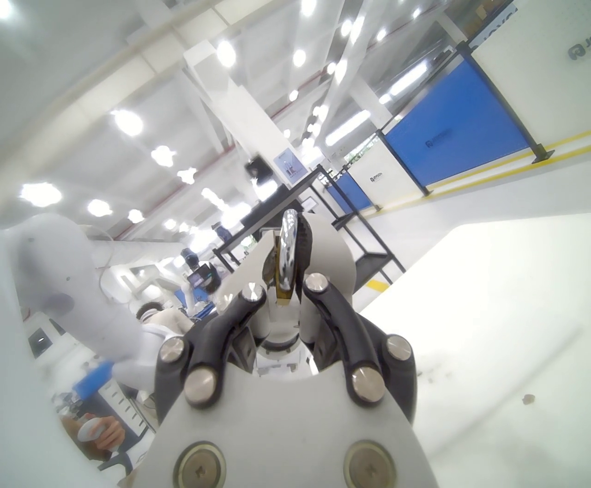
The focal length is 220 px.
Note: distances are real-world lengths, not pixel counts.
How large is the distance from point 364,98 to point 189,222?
5419 millimetres

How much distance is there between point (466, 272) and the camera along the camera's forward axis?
461mm

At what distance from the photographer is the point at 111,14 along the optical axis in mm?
2239

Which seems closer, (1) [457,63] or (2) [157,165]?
(1) [457,63]

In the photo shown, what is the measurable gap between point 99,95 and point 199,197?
3028 millimetres

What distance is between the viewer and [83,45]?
229.9 centimetres

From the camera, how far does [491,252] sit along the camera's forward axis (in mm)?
455

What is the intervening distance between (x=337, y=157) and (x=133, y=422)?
6.533 meters

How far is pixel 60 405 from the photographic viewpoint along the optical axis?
83.88 inches

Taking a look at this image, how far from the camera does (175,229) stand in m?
5.939

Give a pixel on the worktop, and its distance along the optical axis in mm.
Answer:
(509, 286), 357 mm

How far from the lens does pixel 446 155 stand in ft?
8.248

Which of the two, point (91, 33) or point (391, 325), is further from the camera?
point (91, 33)

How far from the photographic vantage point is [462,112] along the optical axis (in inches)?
79.96

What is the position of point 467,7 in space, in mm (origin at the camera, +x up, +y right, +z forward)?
(4349, 3355, 3741)

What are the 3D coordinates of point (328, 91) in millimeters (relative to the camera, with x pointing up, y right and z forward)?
(3349, 848, 5101)

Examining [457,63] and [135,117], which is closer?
[457,63]

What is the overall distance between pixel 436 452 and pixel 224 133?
5.319m

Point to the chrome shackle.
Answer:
(292, 228)
